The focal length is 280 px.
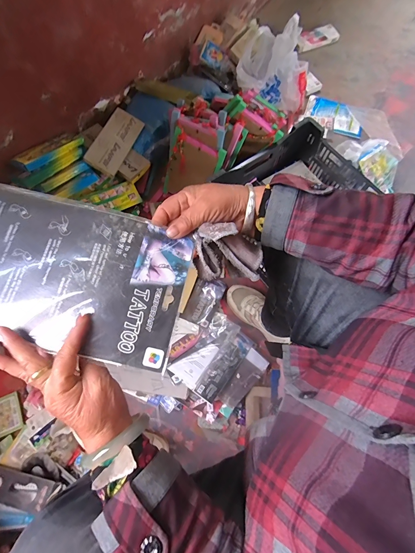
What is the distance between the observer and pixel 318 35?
127.3 centimetres

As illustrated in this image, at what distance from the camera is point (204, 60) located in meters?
1.009

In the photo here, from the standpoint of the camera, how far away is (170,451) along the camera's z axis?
2.304ft

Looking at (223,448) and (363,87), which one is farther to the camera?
(363,87)

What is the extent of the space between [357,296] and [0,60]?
0.808 m

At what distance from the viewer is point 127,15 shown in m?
0.795

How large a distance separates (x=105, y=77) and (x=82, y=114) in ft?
0.431

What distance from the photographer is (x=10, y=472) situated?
62.7 cm

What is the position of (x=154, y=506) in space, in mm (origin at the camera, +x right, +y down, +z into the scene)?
(-48, 209, 257)

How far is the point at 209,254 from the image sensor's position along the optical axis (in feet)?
1.112

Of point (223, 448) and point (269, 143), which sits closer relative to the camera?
point (223, 448)

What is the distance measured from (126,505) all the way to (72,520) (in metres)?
0.107

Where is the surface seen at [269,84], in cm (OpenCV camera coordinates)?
(22.2, -68.5, 101.4)

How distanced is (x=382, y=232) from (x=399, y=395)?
0.179 m

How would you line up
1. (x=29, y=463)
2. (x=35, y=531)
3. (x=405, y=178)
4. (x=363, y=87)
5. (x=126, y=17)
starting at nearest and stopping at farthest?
(x=35, y=531) < (x=29, y=463) < (x=126, y=17) < (x=405, y=178) < (x=363, y=87)

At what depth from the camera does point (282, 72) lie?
990mm

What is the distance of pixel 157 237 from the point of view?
12.98 inches

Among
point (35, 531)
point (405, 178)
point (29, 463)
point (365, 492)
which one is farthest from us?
point (405, 178)

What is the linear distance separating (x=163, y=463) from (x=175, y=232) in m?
0.245

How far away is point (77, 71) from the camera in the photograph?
2.486 ft

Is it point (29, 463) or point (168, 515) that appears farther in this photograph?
point (29, 463)

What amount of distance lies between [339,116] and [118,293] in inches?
48.41

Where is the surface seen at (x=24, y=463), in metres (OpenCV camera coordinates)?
(-0.421, 0.430, 0.653)
